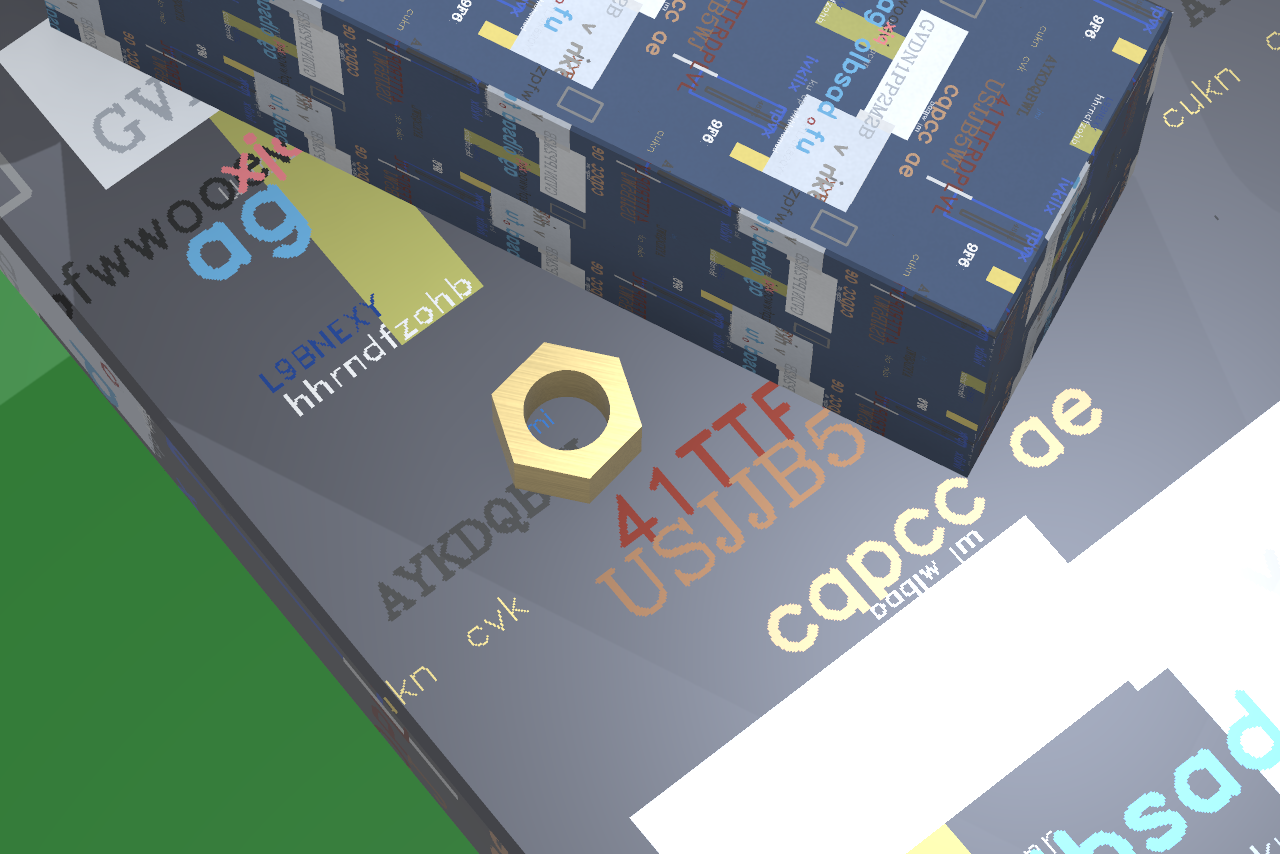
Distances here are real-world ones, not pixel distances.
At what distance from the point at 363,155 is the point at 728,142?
9.4 centimetres

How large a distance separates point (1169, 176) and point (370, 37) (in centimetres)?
17.0

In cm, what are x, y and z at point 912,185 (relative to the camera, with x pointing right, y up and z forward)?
(5.0, 4.4, 88.9)

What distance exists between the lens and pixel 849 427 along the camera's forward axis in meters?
0.95

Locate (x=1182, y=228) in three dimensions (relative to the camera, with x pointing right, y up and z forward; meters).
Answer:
(0.107, 0.039, 0.965)

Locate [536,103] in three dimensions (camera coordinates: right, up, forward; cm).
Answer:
(-1.9, 5.9, 89.4)

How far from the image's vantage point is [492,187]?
0.94 meters

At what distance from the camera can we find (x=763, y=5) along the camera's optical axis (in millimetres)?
902

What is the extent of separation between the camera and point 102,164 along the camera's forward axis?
0.97 m

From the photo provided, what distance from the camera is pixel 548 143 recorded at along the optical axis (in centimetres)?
90.3

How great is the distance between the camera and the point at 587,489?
934 millimetres

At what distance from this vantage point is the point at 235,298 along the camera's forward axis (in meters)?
0.96

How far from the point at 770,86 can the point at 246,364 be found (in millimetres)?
126

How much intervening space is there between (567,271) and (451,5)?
0.241 feet

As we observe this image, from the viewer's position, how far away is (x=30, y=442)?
5.697 ft

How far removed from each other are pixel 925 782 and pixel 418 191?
0.15 meters

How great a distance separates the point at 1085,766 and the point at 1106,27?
0.459 ft

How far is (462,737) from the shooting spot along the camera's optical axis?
92.3 centimetres
